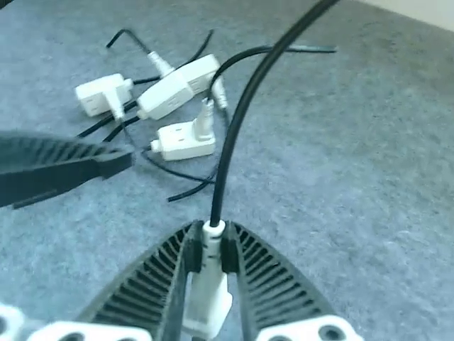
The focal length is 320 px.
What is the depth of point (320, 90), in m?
0.334
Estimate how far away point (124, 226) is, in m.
0.277
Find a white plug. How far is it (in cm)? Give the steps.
Pixel: (186, 140)
Edge pixels: (157, 131), (212, 128)
Size in the image = sqrt((212 - 157)^2 + (131 - 128)^2) = 55 px
Actual size ≈ 5.2 cm
Depth = focal length * actual size / size in the image = 320 * 5.2 / 55 = 30.3 cm
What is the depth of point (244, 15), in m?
0.411
